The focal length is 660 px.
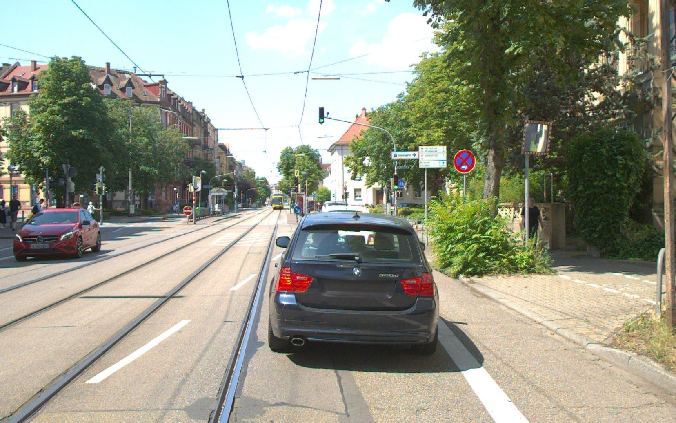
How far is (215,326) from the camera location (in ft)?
27.2

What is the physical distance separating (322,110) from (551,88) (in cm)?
1814

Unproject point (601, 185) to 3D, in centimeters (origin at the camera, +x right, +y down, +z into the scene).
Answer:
(678, -63, 1697)

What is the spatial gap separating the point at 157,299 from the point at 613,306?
7135 mm

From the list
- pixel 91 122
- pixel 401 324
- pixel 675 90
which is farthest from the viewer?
pixel 91 122

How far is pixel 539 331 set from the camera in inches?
335

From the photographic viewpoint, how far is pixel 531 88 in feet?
66.2

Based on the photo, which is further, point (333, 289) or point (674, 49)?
point (674, 49)

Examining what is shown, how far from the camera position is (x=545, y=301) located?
10991 mm

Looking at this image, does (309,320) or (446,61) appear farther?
(446,61)

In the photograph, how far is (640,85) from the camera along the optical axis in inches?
909

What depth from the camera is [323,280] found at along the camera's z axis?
20.5ft

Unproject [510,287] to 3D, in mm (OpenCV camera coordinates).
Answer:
(3378, 1414, 12947)

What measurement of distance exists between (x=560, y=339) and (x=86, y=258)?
1497 centimetres

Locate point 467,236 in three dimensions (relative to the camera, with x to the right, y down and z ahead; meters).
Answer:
(3.08, 0.58, 15.68)

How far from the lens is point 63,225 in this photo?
19849 millimetres

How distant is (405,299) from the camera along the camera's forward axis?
6.21m

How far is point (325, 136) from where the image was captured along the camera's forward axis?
7075cm

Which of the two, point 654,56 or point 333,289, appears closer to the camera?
point 333,289

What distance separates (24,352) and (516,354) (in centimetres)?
519

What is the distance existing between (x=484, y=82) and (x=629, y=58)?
11.9m

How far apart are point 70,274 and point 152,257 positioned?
4564 mm

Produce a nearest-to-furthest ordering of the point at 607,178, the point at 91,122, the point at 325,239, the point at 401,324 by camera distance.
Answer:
the point at 401,324 → the point at 325,239 → the point at 607,178 → the point at 91,122
